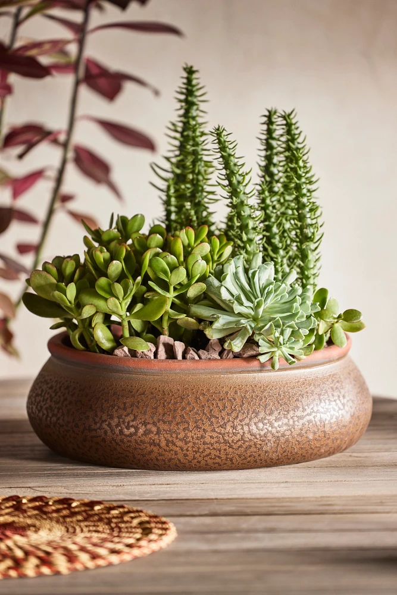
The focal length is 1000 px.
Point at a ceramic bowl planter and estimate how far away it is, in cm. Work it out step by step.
Pixel: (196, 409)
Edge pixels: (27, 407), (370, 412)
Size in the image = √((370 − 27)² + (412 − 407)²) = 343 px
Actual size ≈ 29.2 cm
Distance from the camera = focal length × actual size / size in the image = 1000 × 29.2 / 343 = 85.1 cm
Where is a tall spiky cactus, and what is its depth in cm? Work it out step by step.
Pixel: (300, 204)
Edge pixels: (290, 111), (308, 285)
Size in the image = √((308 − 290)² + (285 − 111)²) = 175 px
Actual size ≈ 16.3 cm
Distance from the camera = focal length × actual size / size in the image = 1000 × 16.3 / 175 = 93.1 cm
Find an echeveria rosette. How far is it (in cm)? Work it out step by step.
Pixel: (253, 304)
Edge pixels: (191, 306), (318, 307)
Size in the image = √((318 − 191)² + (307 − 306)²) = 127 px
Actual size ≈ 10.8 cm
Distance from the camera = focal length × actual size / size in the image = 1000 × 10.8 / 127 = 85.0 cm
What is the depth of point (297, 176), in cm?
92.1
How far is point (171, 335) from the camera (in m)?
0.903
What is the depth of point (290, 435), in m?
0.853
